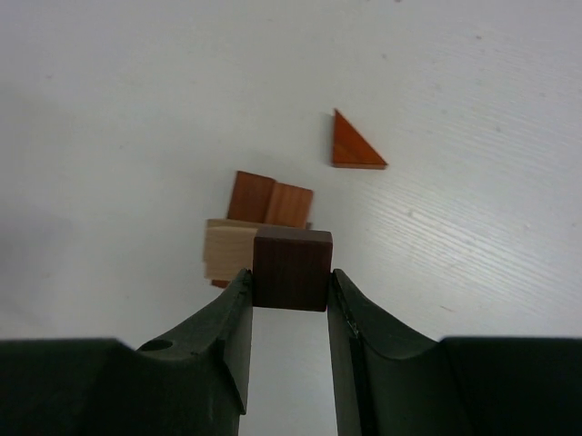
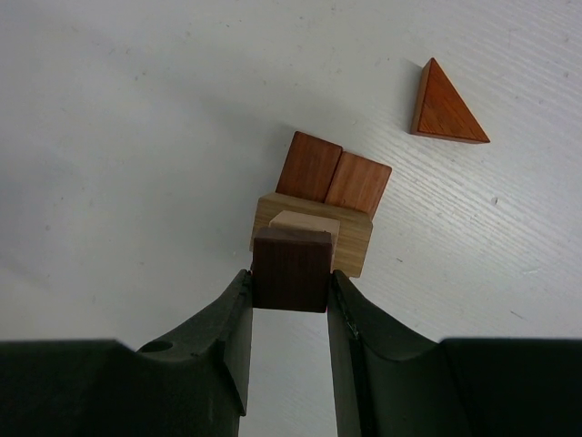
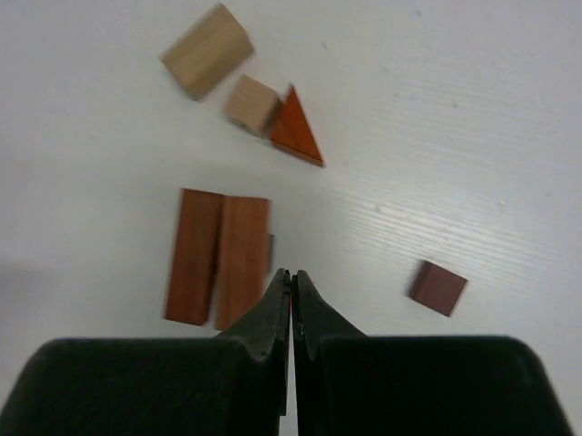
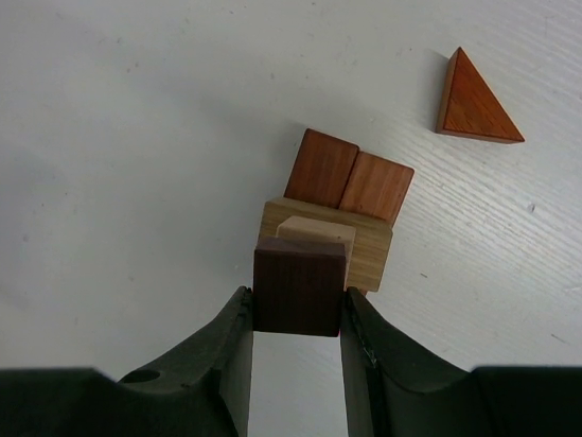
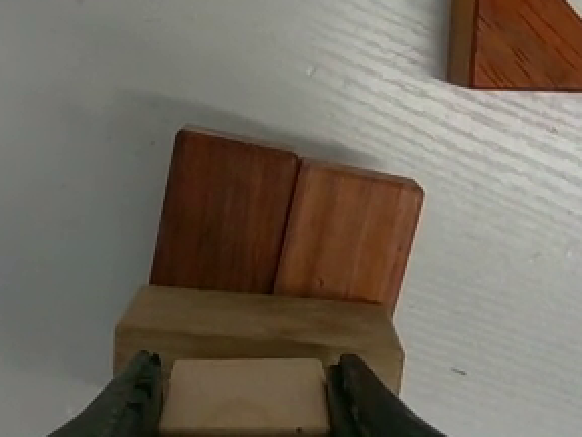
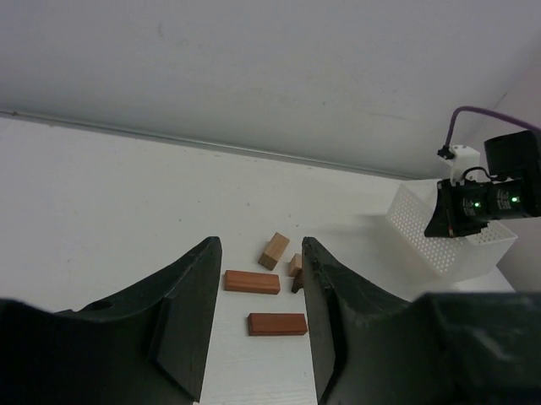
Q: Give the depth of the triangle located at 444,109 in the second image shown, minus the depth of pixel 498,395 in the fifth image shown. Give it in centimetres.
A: -3.8 centimetres.
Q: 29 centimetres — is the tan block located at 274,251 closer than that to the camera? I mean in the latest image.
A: No.
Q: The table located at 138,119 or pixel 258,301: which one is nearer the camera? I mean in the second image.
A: Pixel 258,301.
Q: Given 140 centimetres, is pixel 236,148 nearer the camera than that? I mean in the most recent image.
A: Yes.
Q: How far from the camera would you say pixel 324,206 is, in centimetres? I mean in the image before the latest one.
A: 18.4 centimetres.
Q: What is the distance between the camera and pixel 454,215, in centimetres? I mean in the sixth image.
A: 52.9 centimetres.
